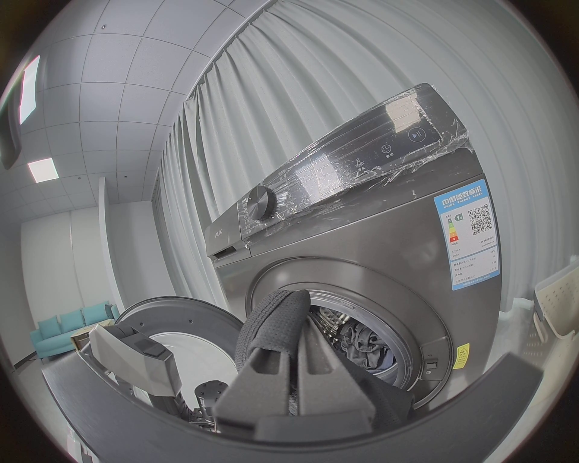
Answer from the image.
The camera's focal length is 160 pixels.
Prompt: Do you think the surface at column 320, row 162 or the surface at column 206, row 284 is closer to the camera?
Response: The surface at column 320, row 162.

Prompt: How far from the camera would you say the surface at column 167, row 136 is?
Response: About 1.70m.

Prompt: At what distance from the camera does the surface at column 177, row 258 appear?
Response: About 2.11m.

